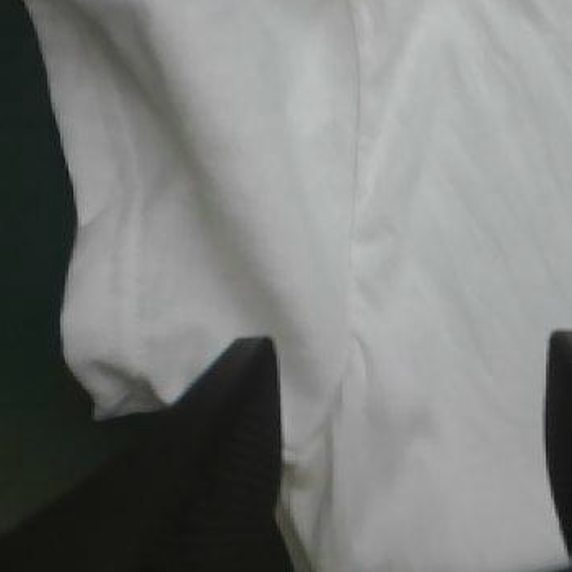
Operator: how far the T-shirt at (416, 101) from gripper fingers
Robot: 5.8 in
